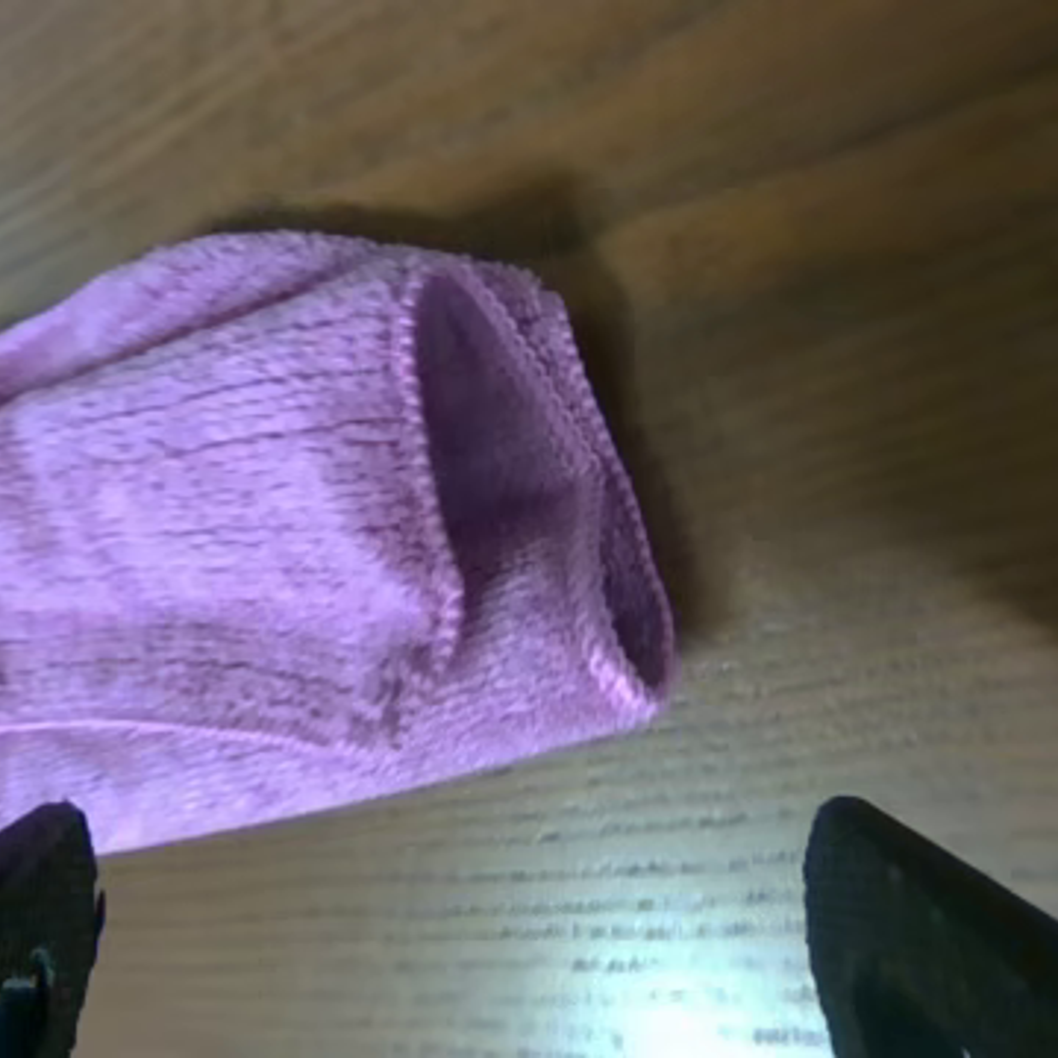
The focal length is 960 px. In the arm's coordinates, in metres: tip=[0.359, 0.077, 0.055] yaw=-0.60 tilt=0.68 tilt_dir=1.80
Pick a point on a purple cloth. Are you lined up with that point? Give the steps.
Purple cloth: pixel (201, 577)
Where the gripper would land if lowered straight down: (657, 747)
Gap right in the image: about -0.079 m
Gap up in the image: about 0.026 m
Image right, in the arm's axes = (cos(yaw), sin(yaw)) = (cos(-0.60), sin(-0.60)) = (0.825, -0.565)
Image up, in the arm's axes = (-sin(yaw), cos(yaw)) = (0.565, 0.825)
Move = gap right * image right + gap up * image up = -0.079 * (0.825, -0.565) + 0.026 * (0.565, 0.825) = (-0.050, 0.066) m
Goal = tip + move = (0.359, 0.077) + (-0.050, 0.066) = (0.309, 0.143) m
Length of the move = sqrt((-0.050)^2 + 0.066^2) = 0.083 m
Lined up (within 0.02 m)? 0.083 >= 0.02, so no
